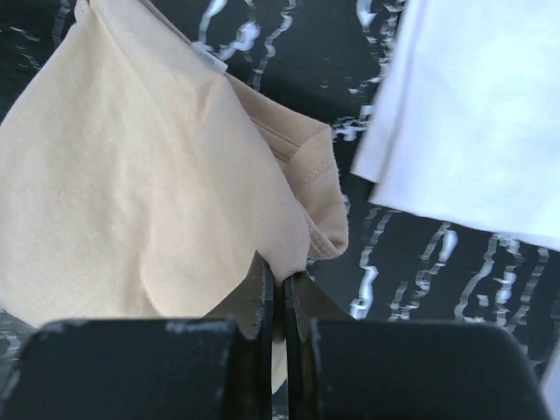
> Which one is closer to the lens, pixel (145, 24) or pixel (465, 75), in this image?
pixel (145, 24)
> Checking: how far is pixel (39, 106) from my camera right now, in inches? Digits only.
8.2
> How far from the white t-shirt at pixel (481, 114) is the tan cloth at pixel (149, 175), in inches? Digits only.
9.3
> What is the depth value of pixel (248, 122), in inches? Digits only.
6.8
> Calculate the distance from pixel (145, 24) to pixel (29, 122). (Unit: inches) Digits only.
3.7
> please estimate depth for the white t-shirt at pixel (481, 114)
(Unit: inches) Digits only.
9.7
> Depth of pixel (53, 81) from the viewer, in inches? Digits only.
8.2
